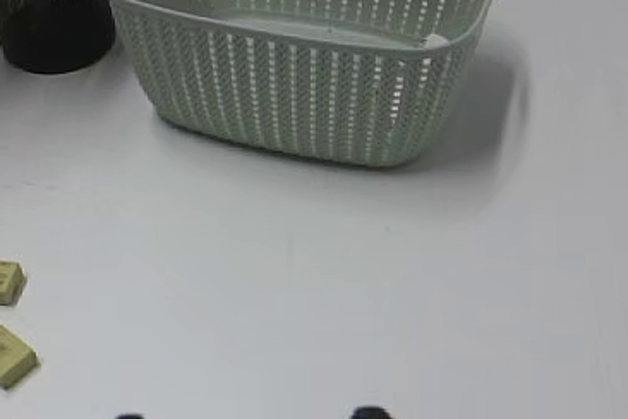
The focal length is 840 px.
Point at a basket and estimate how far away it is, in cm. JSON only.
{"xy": [302, 40], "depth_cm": 40.5}
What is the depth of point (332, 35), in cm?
54.7
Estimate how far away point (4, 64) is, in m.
0.546
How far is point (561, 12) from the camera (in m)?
0.560
